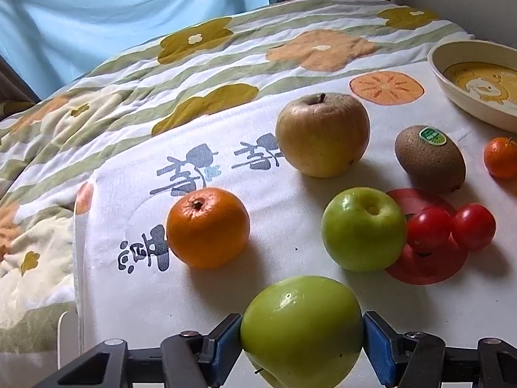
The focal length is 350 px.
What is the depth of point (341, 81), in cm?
37.5
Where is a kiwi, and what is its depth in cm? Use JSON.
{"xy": [430, 158], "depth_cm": 23.7}
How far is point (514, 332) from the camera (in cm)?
18.5
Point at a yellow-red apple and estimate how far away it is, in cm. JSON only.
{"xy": [322, 134], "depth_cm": 23.9}
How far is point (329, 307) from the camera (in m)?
0.128
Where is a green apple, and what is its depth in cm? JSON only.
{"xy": [303, 333], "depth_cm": 12.3}
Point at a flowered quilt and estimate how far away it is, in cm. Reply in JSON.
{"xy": [77, 106], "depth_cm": 81.7}
